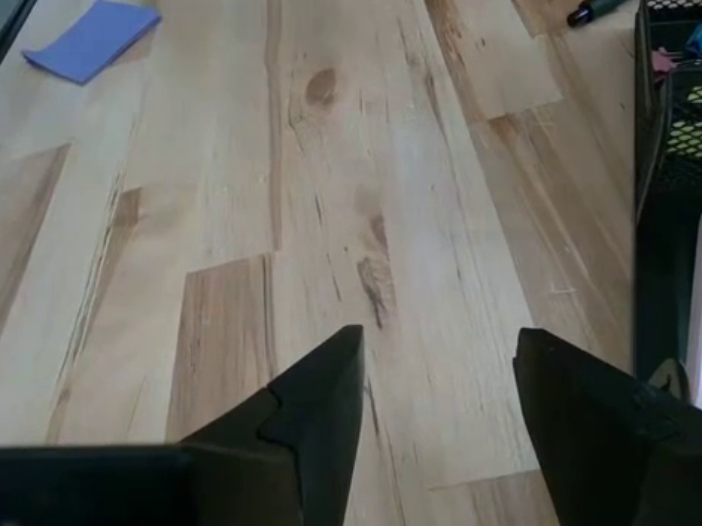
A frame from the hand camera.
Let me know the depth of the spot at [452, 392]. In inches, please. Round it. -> 6 in
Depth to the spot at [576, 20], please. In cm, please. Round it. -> 23 cm
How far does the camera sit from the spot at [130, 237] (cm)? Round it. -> 24 cm
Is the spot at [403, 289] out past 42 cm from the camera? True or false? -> False
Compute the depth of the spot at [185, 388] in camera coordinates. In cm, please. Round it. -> 18 cm
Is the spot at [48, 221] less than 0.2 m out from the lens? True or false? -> False
